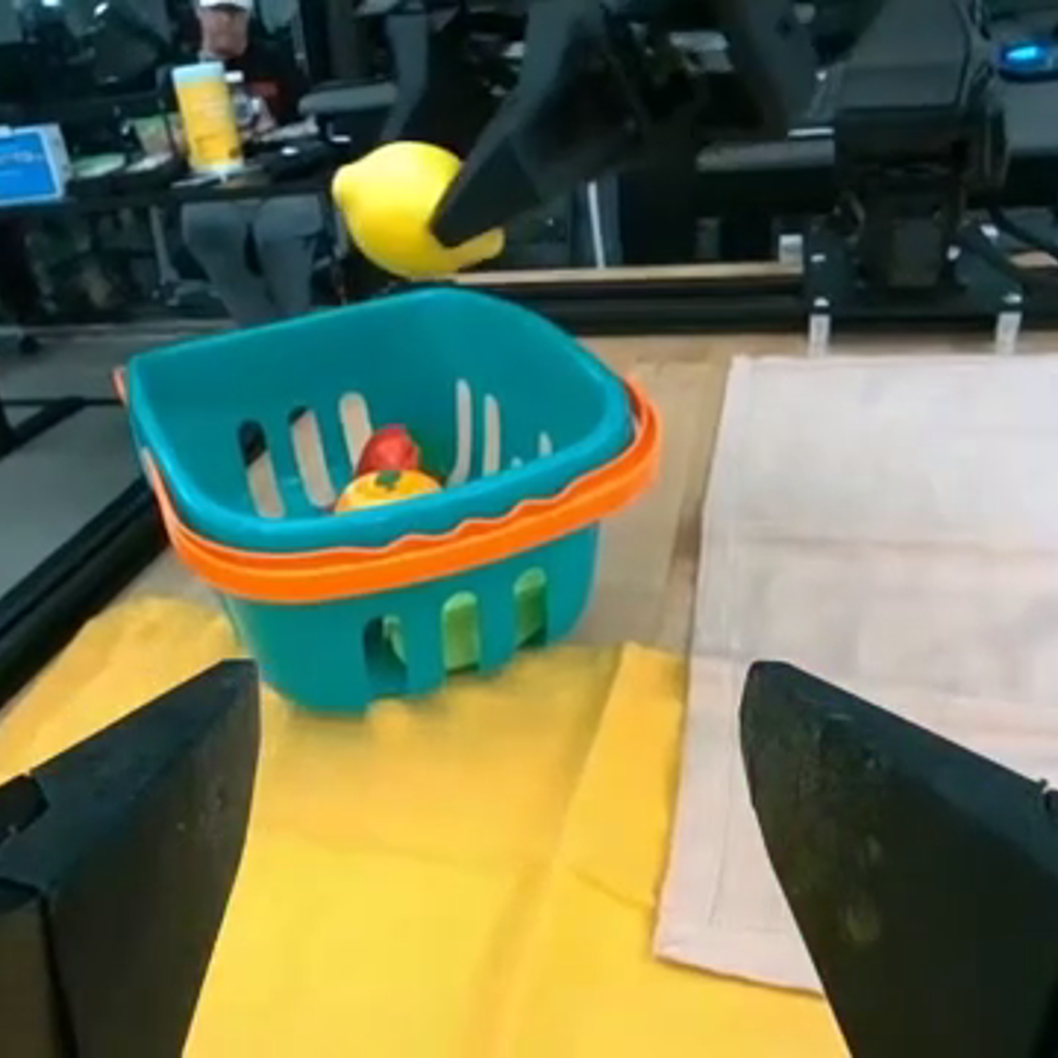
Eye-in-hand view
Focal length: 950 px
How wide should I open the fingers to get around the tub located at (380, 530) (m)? 0.158
